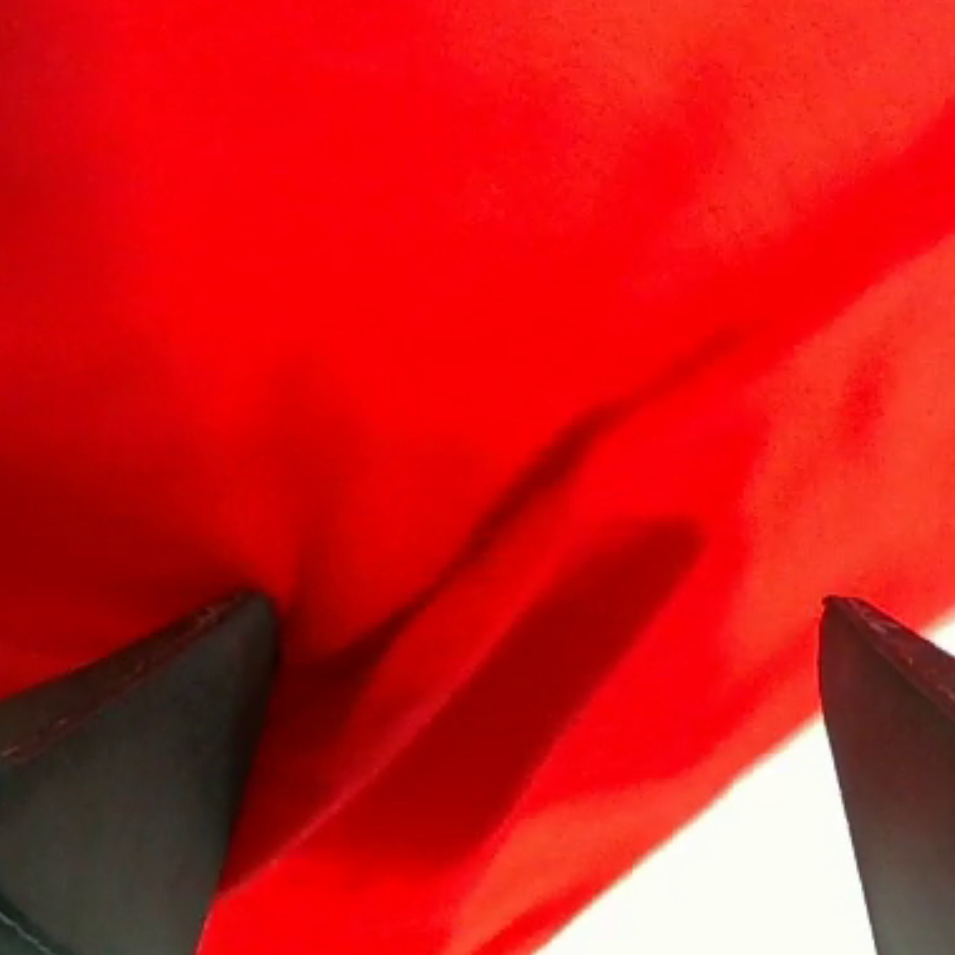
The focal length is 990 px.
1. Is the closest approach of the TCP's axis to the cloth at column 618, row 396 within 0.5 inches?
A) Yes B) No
B
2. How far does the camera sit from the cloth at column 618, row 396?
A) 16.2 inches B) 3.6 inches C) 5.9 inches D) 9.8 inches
C
